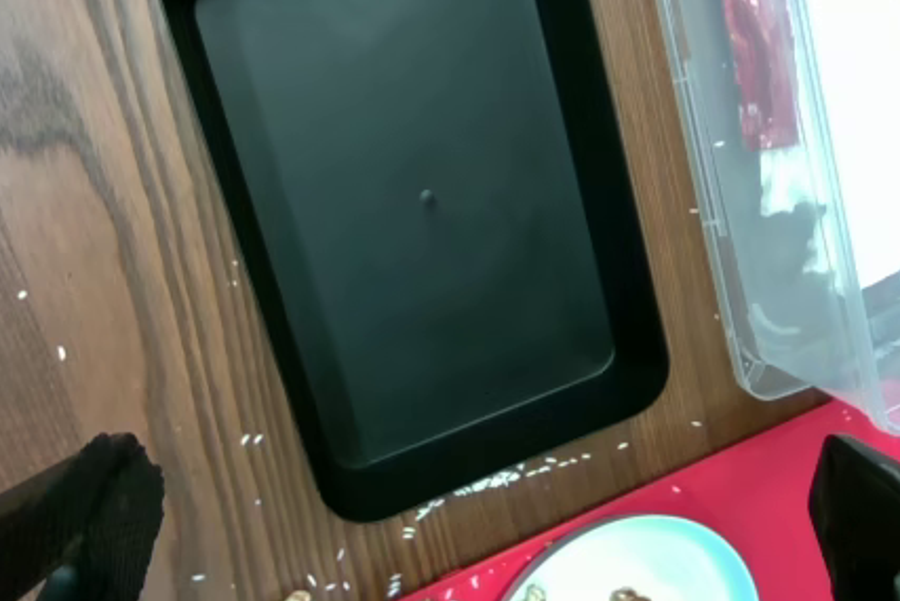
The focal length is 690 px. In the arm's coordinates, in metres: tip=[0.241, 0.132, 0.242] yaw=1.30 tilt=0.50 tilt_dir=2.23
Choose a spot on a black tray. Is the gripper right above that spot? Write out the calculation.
Black tray: pixel (422, 184)
Where the gripper would land: (323, 266)
Gap right in the picture ≈ 0.050 m
Gap up in the picture ≈ 0.041 m
Picture right, in the arm's axes = (cos(yaw), sin(yaw)) = (cos(1.30), sin(1.30)) = (0.267, 0.964)
Picture up, in the arm's axes = (-sin(yaw), cos(yaw)) = (-0.964, 0.267)
Move = gap right × picture right + gap up × picture up = 0.050 × (0.267, 0.964) + 0.041 × (-0.964, 0.267) = (-0.026, 0.059) m
Target = tip + move = (0.241, 0.132) + (-0.026, 0.059) = (0.215, 0.191) m
Distance to move = √((-0.026)² + 0.059²) = 0.064 m
Lined up (within 0.02 m)? 0.064 ≥ 0.02, so no
